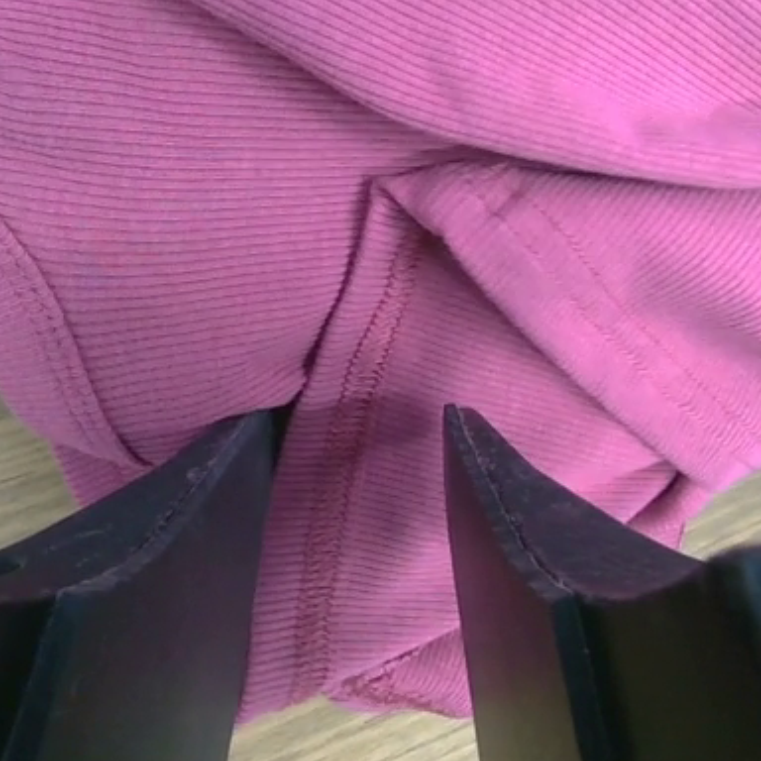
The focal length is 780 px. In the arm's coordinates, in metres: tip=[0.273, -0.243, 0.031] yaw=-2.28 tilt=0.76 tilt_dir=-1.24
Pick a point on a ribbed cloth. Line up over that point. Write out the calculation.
Ribbed cloth: pixel (593, 149)
Where the gripper would land: (348, 416)
Gap right in the image ≈ 0.036 m
Gap up in the image ≈ 0.050 m
Image right, in the arm's axes = (cos(yaw), sin(yaw)) = (cos(-2.28), sin(-2.28)) = (-0.651, -0.759)
Image up, in the arm's axes = (-sin(yaw), cos(yaw)) = (0.759, -0.651)
Move = gap right · image right + gap up · image up = 0.036 · (-0.651, -0.759) + 0.050 · (0.759, -0.651) = (0.015, -0.060) m
Goal = tip + move = (0.273, -0.243) + (0.015, -0.060) = (0.288, -0.303) m
Distance to move = √(0.015² + (-0.060)²) = 0.062 m
Lined up before the move (within 0.02 m)? 0.062 ≥ 0.02, so no
